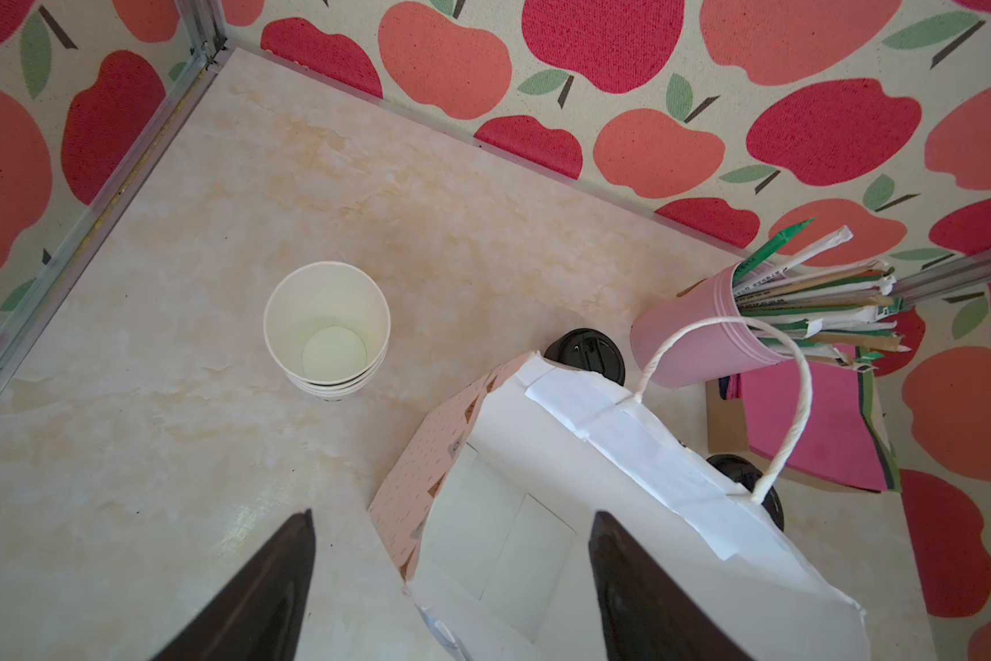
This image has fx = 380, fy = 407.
If this image were rotated 180 degrees, which side of the white paper cup at <328, 313> would the gripper be on, left or right? Left.
Which edge should a side-to-side scan start from, left or right, if the pink tumbler at <713, 352> is meant to come after the white paper cup at <328, 313>? Left.
Would the pink tumbler at <713, 352> be left of centre in a horizontally flipped copy of this image? Yes.
